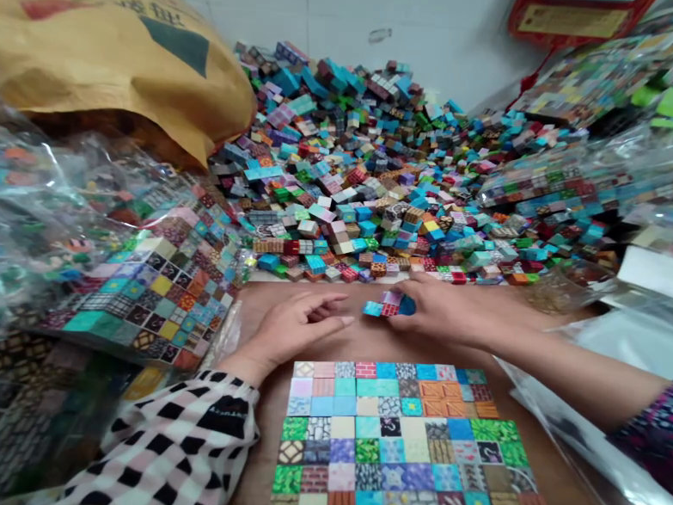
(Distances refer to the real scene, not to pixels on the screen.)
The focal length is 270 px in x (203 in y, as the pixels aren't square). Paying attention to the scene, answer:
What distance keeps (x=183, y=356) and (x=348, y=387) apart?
17.3 cm

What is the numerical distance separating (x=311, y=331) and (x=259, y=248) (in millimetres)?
179

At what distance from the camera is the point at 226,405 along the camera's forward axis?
207mm

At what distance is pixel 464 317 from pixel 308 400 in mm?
174

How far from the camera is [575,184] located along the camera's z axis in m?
0.415

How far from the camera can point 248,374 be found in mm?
238

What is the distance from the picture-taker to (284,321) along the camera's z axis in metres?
0.279

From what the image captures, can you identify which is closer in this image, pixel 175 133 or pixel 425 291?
pixel 425 291

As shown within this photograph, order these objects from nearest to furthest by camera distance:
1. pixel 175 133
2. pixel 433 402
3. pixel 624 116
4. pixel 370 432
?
pixel 370 432 < pixel 433 402 < pixel 175 133 < pixel 624 116

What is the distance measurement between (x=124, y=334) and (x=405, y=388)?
0.249 metres

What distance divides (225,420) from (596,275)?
569 millimetres

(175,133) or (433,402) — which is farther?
(175,133)

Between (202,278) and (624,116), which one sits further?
(624,116)

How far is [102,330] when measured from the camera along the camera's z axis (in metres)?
0.199

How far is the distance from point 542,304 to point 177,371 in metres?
0.482

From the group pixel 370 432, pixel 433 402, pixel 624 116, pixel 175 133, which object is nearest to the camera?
pixel 370 432

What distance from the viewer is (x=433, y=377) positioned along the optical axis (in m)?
0.250

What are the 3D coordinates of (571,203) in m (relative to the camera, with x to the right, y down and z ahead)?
(0.383, -0.104, 0.440)

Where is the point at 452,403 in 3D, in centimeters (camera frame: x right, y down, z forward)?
(10.8, 18.6, 23.0)

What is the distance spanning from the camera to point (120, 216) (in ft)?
1.031

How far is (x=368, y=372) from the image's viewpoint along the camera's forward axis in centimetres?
25.4

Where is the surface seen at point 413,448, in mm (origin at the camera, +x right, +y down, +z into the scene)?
(64, 213, 199)

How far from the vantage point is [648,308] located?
12.61 inches
